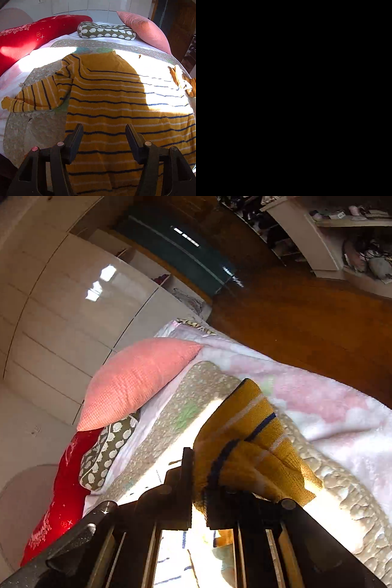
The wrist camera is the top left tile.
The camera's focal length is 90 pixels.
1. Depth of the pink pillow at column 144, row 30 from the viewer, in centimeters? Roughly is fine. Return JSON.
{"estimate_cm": 40}
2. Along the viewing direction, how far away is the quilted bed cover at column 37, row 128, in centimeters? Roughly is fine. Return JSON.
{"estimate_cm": 18}
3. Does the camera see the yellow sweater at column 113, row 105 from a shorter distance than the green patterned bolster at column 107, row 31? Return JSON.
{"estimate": true}
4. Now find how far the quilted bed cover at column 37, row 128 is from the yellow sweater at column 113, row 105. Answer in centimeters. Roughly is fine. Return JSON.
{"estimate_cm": 19}
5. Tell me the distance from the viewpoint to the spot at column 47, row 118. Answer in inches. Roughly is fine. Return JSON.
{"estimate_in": 8}
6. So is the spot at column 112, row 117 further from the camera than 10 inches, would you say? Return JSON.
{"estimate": false}
